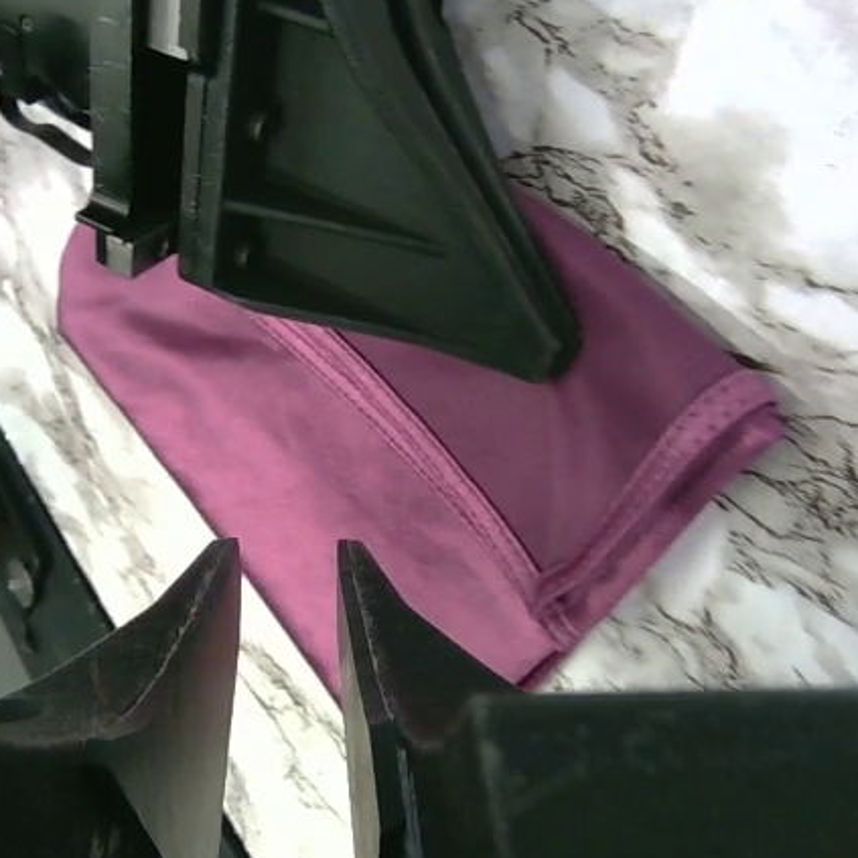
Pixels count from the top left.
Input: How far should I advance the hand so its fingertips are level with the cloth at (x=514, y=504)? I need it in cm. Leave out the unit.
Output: 3.9
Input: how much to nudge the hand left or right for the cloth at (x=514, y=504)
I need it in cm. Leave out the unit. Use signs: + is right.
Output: 5.6
